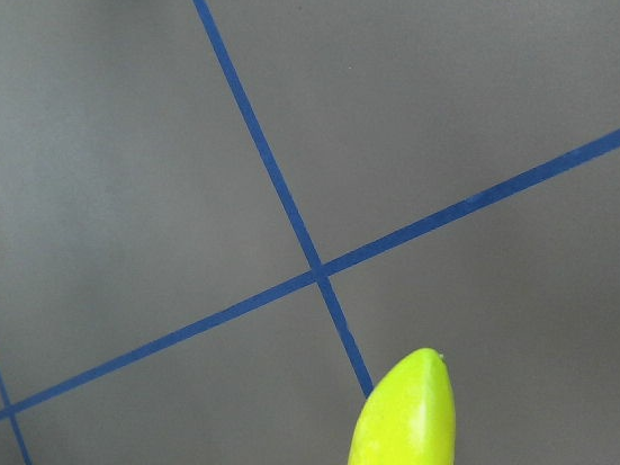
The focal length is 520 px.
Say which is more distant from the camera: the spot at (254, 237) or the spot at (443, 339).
spot at (254, 237)
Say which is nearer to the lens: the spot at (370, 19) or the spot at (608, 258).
spot at (608, 258)
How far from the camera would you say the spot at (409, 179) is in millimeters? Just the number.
367
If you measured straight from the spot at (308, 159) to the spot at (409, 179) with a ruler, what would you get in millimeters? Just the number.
79
